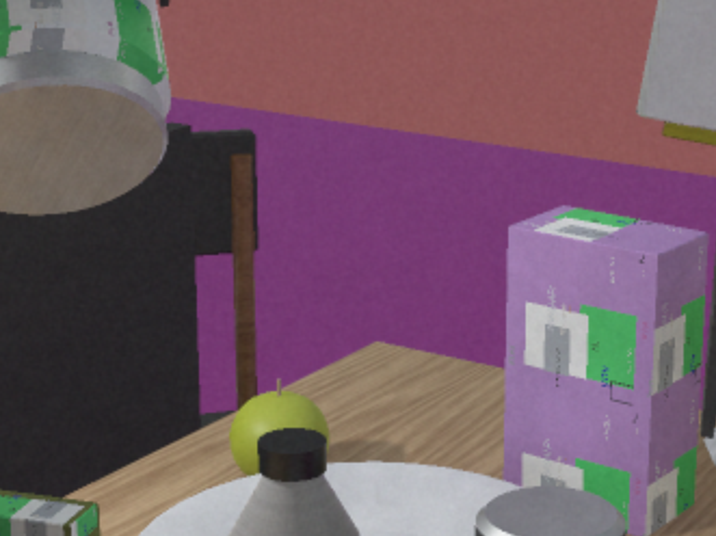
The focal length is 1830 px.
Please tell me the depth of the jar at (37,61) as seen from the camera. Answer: 0.626 metres
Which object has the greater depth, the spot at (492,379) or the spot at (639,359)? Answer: The spot at (492,379)
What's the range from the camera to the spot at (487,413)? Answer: 1.244 metres
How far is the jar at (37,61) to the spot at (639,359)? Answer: 0.494 metres
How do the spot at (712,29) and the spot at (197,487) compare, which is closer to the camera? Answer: The spot at (712,29)
